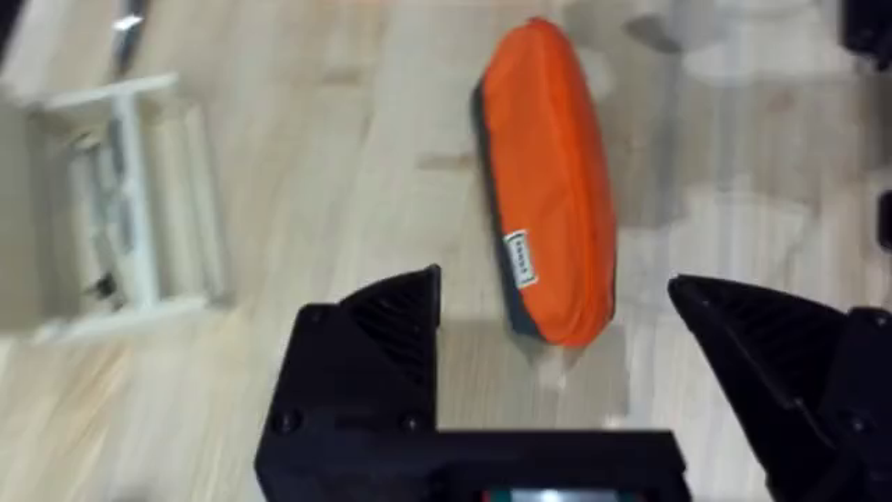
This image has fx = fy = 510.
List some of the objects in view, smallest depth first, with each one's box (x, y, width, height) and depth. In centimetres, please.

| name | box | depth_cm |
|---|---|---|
| orange pencil case | [471, 18, 145, 328] | 32.4 |
| white plastic box | [0, 75, 231, 265] | 39.5 |
| metal tool | [106, 117, 26, 135] | 39.6 |
| metal tool | [113, 0, 35, 79] | 43.6 |

